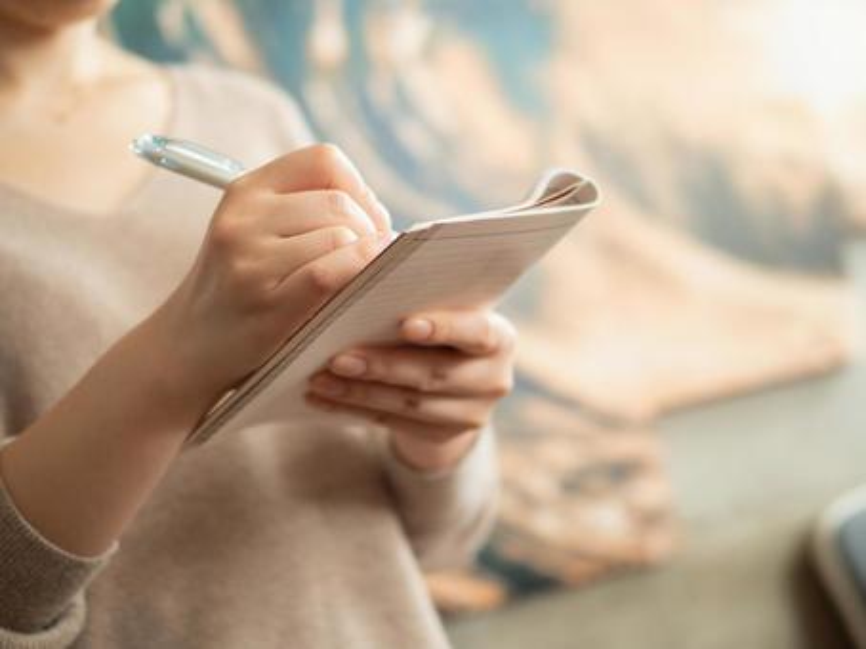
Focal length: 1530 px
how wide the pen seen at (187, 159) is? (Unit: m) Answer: about 0.014 m
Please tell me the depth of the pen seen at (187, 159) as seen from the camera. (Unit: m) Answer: about 0.645 m
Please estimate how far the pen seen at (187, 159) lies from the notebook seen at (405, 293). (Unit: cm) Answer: about 11.1 cm
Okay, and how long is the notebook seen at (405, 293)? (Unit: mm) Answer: about 198 mm
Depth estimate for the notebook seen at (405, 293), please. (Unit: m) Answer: about 0.622 m
